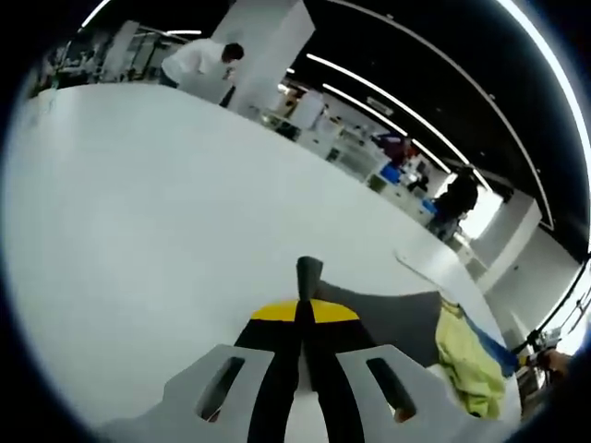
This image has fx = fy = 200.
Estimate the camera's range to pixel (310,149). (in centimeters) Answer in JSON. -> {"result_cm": 218.0}
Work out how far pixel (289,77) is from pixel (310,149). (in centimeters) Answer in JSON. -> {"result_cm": 476.9}
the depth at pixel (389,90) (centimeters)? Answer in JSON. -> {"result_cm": 381.2}
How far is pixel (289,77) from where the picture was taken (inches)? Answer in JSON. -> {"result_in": 201.5}
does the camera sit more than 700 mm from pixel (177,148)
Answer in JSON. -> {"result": false}
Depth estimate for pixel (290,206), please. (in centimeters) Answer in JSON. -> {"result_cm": 36.3}
